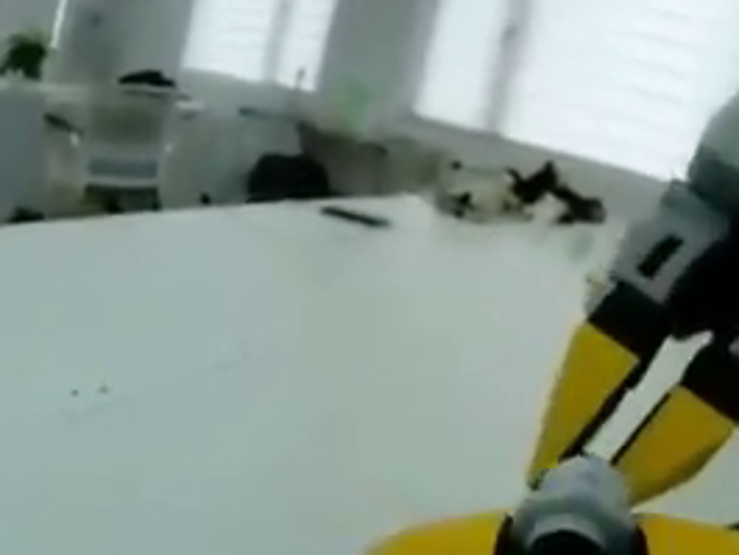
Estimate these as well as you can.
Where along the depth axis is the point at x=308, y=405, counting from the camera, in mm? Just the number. 619
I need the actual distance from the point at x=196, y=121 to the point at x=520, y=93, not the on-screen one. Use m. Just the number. 1.704
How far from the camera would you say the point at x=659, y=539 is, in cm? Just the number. 8.5
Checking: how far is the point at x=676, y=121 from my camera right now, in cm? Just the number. 205.7
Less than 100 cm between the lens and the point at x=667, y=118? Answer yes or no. No.
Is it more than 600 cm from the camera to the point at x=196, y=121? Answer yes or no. No.
